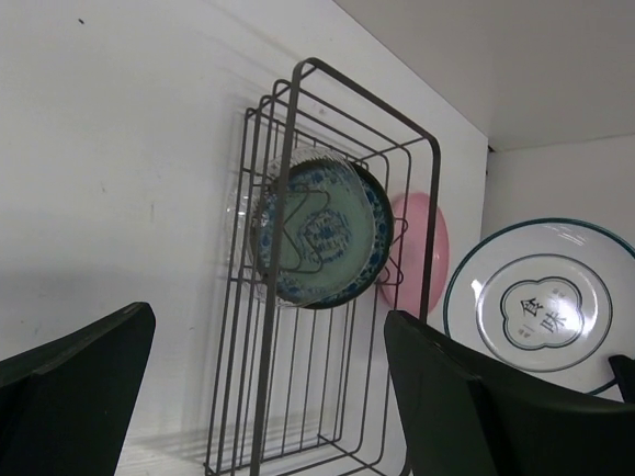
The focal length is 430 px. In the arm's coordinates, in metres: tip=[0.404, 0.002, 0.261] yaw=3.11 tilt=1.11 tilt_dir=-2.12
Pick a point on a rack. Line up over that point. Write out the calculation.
Rack: pixel (307, 444)
Where the gripper would land: (48, 289)
Offset right in the image ≈ 0.299 m
Offset up in the image ≈ -0.203 m
Image right, in the arm's axes = (cos(yaw), sin(yaw)) = (cos(3.11), sin(3.11)) = (-1.000, 0.032)
Image up, in the arm's axes = (-sin(yaw), cos(yaw)) = (-0.032, -1.000)
Move = offset right · image right + offset up · image up = 0.299 · (-1.000, 0.032) + (-0.203) · (-0.032, -1.000) = (-0.293, 0.213) m
Goal = tip + move = (0.404, 0.002) + (-0.293, 0.213) = (0.111, 0.215) m
Length of the move = √((-0.293)² + 0.213²) = 0.362 m
Lined up before moving (within 0.02 m)? 0.362 ≥ 0.02, so no
